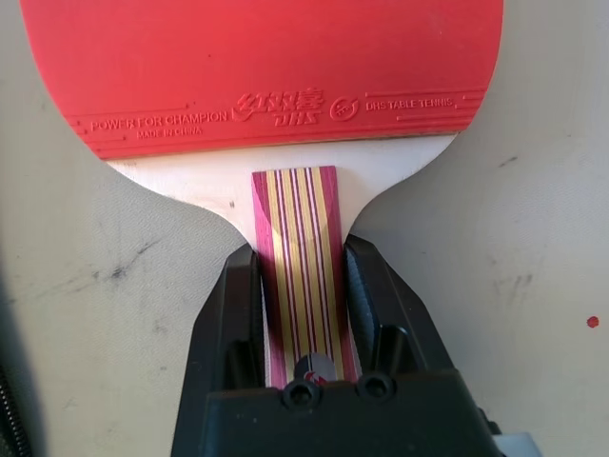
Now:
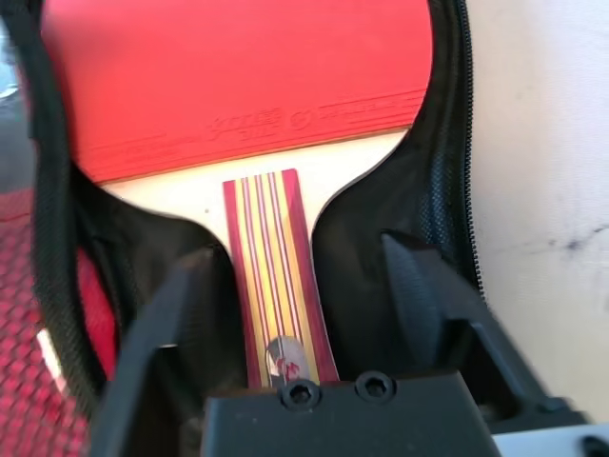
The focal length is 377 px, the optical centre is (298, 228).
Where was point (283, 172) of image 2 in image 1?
moved
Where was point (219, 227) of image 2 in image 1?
moved
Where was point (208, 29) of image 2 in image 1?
out of view
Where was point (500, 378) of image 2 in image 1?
on the gripper
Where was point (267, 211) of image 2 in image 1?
moved
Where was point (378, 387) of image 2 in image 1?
on the gripper
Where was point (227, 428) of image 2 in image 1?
on the gripper
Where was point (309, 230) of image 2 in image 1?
moved
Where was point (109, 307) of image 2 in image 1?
out of view
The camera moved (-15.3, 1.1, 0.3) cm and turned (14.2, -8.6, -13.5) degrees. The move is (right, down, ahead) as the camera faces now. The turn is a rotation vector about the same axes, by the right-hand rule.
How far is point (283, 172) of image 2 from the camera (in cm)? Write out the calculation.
Match in image 1: it moved, so can't triangulate
Estimated depth ~ 13.2 cm
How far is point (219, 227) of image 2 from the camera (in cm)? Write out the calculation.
Match in image 1: it moved, so can't triangulate
Estimated depth ~ 13.2 cm
